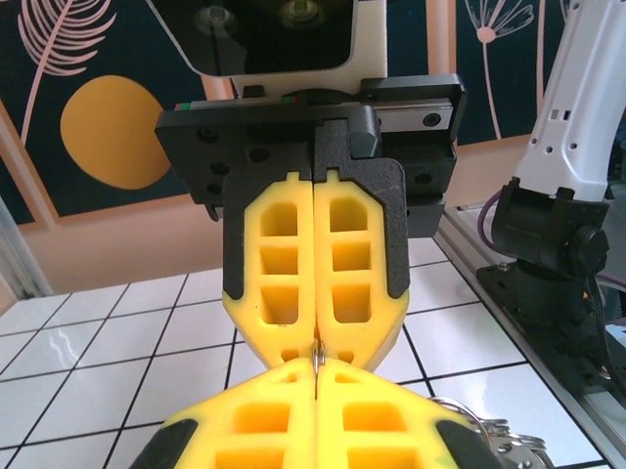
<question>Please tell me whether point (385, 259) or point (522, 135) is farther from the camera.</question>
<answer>Point (522, 135).</answer>
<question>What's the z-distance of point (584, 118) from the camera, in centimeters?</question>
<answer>31.0 cm.</answer>
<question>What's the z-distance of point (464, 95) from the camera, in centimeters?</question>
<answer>12.5 cm.</answer>
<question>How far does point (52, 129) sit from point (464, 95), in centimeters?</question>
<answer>68.4 cm.</answer>
